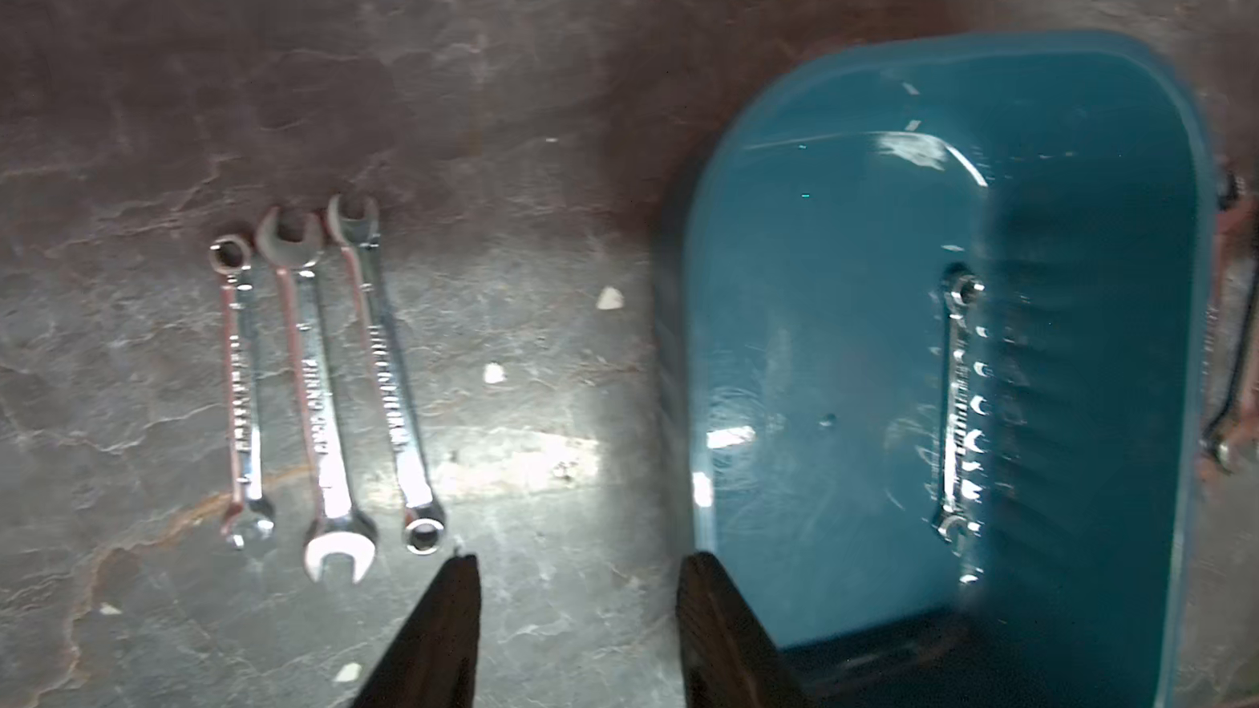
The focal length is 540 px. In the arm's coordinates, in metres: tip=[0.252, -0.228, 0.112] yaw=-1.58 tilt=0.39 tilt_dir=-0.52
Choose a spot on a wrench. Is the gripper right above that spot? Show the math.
Wrench: pixel (961, 405)
Spot straight below the gripper: (524, 383)
Offset right in the picture ~ 0.182 m
Offset up in the picture ~ -0.018 m
Picture right, in the arm's axes = (cos(yaw), sin(yaw)) = (cos(-1.58), sin(-1.58)) = (-0.009, -1.000)
Picture up, in the arm's axes = (-sin(yaw), cos(yaw)) = (1.000, -0.009)
Move = offset right * picture right + offset up * picture up = 0.182 * (-0.009, -1.000) + (-0.018) * (1.000, -0.009) = (-0.020, -0.182) m
New position = tip + move = (0.252, -0.228) + (-0.020, -0.182) = (0.232, -0.410) m
Distance to move = sqrt((-0.020)**2 + (-0.182)**2) = 0.183 m
Lined up (within 0.02 m)? 0.183 >= 0.02, so no
